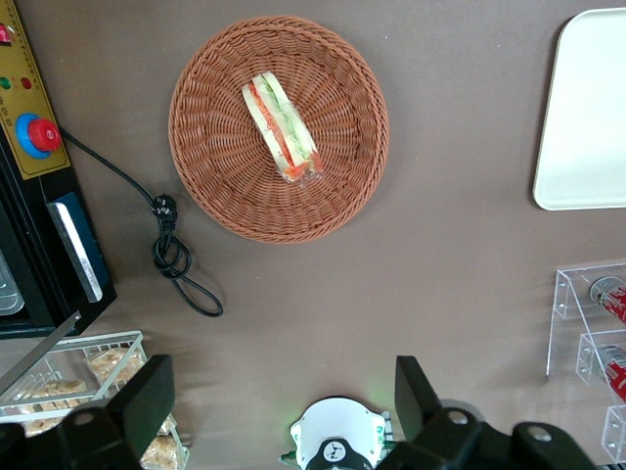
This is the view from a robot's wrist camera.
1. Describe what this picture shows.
A robot's dark gripper fingers are above a grey-brown table holding a wrapped sandwich in a round wicker basket, a black machine with a red button and a bundled cord, a white tray, a white rack of packaged food, and red cans in a clear holder.
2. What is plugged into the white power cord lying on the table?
The cord on the table is black, not white, and it is bundled up with its plug lying loose.
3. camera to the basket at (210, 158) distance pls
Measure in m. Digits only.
0.552
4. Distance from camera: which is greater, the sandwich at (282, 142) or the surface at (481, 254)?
surface at (481, 254)
